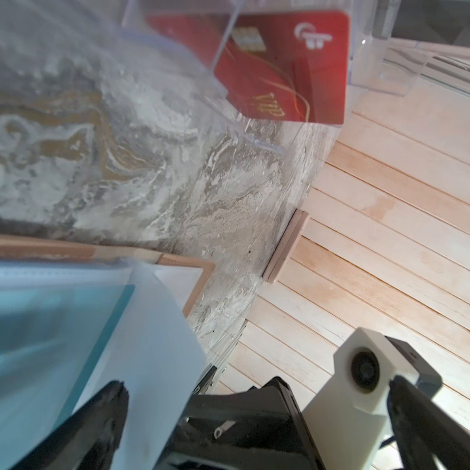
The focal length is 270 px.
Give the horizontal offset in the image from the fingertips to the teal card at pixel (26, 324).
6.8 centimeters to the left.
